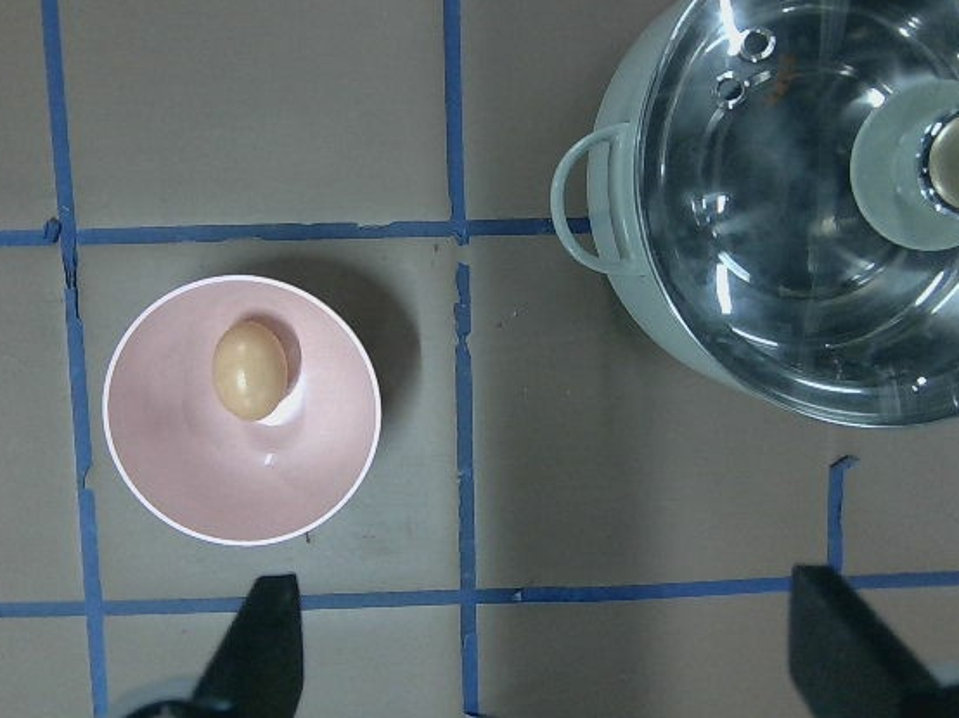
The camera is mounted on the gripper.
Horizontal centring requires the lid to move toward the left.
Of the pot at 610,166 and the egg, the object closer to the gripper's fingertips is the pot.
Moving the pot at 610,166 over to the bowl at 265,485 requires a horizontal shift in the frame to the left.
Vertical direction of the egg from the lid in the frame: down
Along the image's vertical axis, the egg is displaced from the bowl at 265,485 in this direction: up.
